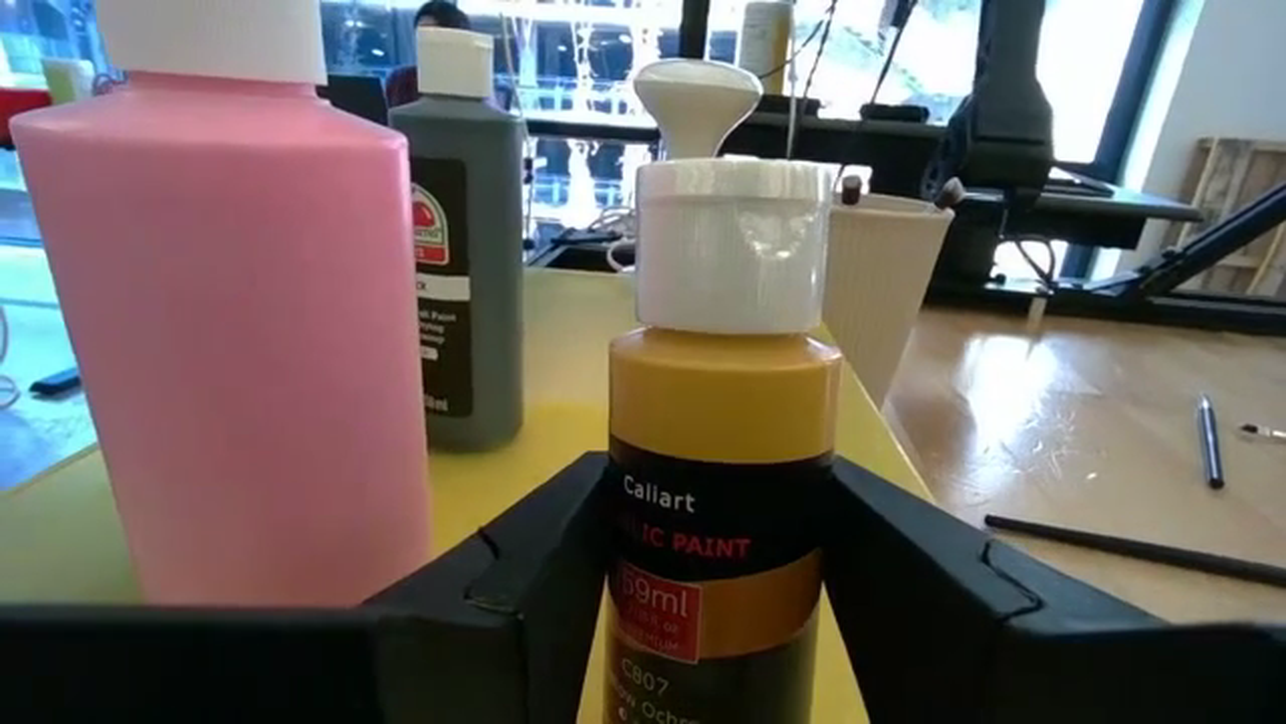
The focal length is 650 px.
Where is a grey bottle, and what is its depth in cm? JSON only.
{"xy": [467, 137], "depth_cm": 22.9}
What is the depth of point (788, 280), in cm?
8.2
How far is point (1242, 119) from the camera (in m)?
2.652
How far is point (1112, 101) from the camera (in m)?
2.854
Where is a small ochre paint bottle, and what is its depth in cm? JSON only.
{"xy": [726, 379], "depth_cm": 7.9}
